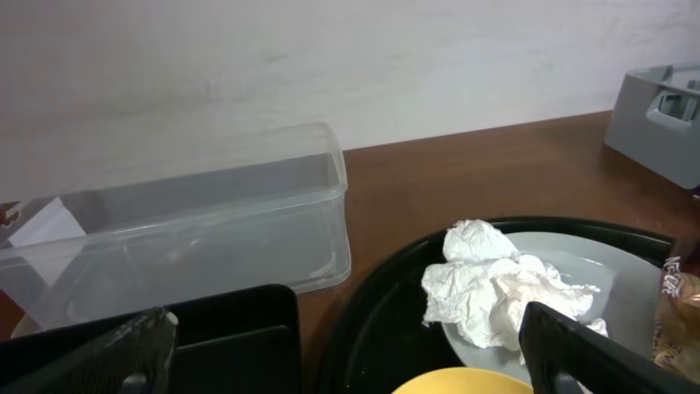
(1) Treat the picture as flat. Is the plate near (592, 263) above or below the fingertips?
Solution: above
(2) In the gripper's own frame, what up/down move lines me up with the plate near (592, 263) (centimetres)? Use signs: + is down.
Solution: 11.7
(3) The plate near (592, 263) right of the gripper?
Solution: yes
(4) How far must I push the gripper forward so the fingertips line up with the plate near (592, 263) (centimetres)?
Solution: 18.5
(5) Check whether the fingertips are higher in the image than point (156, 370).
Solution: yes
